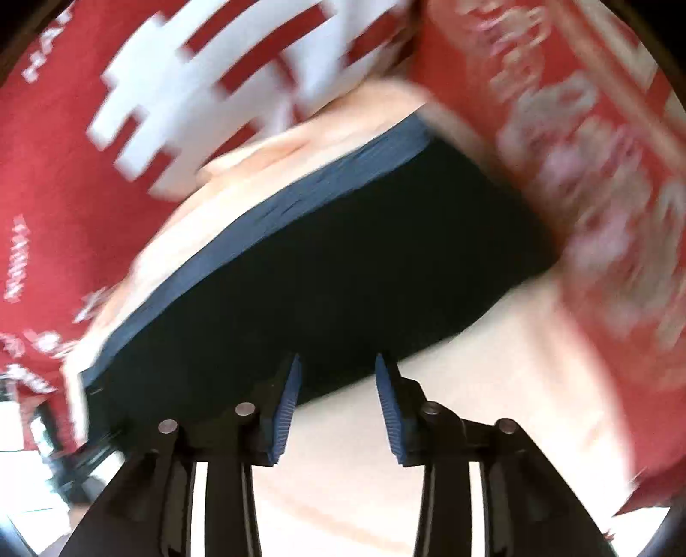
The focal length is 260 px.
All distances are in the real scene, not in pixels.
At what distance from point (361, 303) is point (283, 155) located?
0.151 meters

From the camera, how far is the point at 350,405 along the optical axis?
0.149 metres

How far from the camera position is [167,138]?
0.530ft

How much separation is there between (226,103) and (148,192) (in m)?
0.121

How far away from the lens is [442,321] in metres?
0.136

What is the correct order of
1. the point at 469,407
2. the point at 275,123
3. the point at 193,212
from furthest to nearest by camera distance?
the point at 193,212 > the point at 275,123 > the point at 469,407

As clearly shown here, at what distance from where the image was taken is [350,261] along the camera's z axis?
0.517 feet

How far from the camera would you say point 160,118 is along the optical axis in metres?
0.142

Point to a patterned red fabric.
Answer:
(600, 171)

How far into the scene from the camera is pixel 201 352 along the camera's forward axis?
0.168m

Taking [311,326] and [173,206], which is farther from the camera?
[173,206]

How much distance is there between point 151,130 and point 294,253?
168mm

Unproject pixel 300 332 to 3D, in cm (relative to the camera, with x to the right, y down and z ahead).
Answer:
(-2.4, 2.6, 15.7)

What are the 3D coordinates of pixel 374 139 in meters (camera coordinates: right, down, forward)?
(0.026, -0.119, 0.186)

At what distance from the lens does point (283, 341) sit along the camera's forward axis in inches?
6.24

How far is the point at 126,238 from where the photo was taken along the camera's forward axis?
23.2cm

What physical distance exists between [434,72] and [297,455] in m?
0.315

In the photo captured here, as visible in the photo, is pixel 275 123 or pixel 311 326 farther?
pixel 275 123
